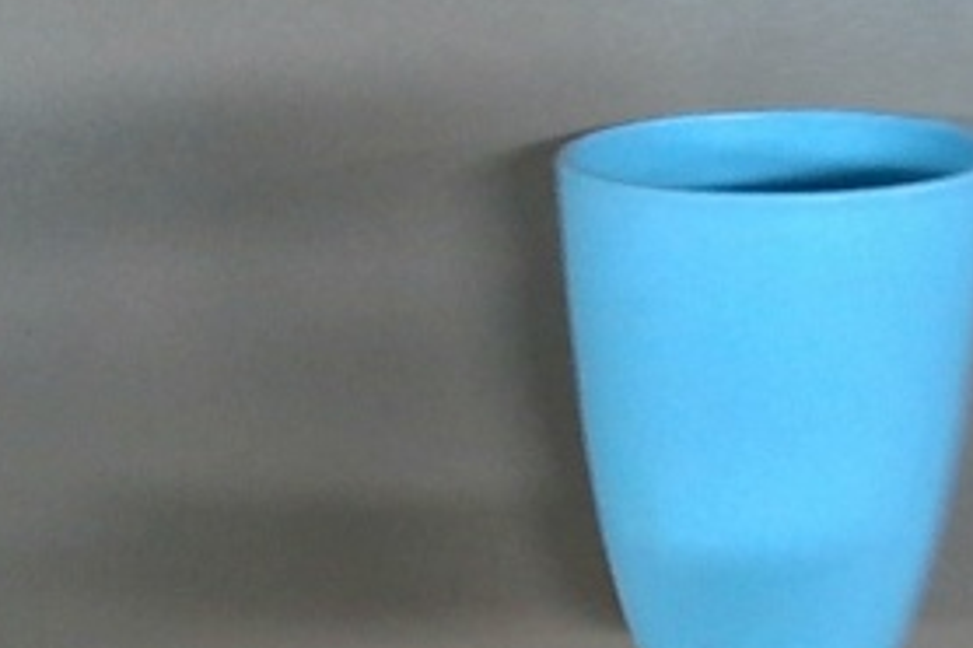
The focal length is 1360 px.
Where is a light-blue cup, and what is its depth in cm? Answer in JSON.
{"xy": [771, 260], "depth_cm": 22.5}
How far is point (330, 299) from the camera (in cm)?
29.5
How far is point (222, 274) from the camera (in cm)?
29.5
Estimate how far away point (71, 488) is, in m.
0.312
